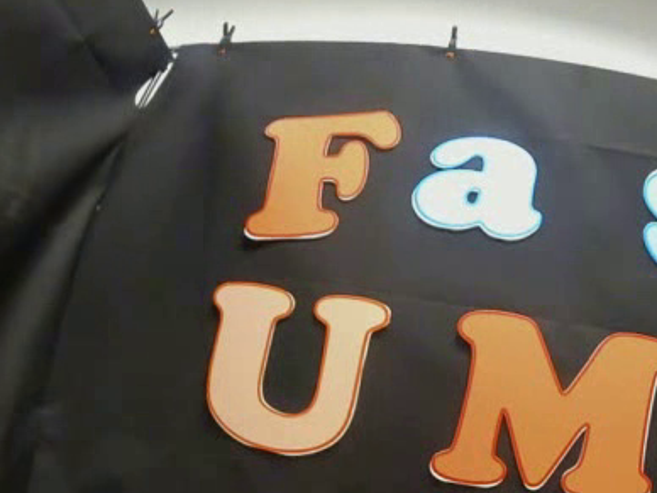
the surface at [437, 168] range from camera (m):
0.932
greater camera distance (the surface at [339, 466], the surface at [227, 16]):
surface at [227, 16]
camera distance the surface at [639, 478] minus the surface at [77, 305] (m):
-0.310
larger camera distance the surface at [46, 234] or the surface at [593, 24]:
surface at [593, 24]
